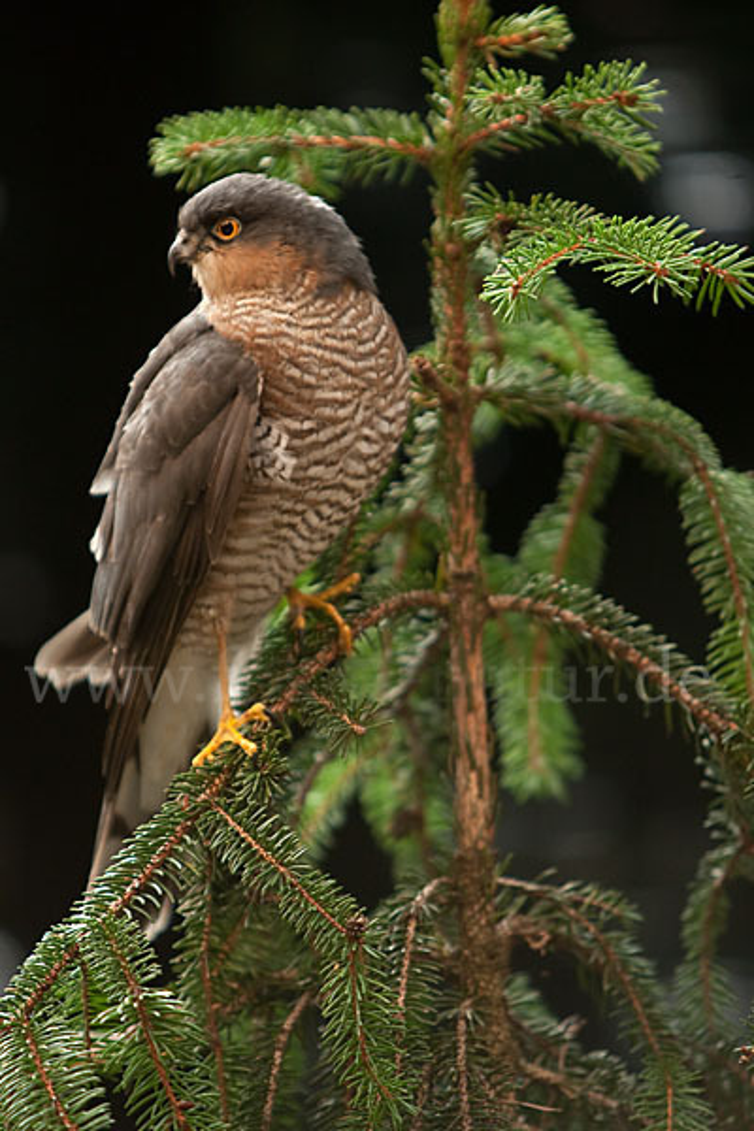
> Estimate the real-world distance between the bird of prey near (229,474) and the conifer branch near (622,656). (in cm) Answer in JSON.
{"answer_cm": 17}
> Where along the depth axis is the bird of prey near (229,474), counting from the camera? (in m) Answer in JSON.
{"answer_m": 0.69}
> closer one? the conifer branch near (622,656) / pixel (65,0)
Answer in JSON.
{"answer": "conifer branch near (622,656)"}
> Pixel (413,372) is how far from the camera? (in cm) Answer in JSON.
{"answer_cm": 70}
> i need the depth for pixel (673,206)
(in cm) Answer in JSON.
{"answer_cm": 99}
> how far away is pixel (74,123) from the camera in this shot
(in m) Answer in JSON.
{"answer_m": 0.98}
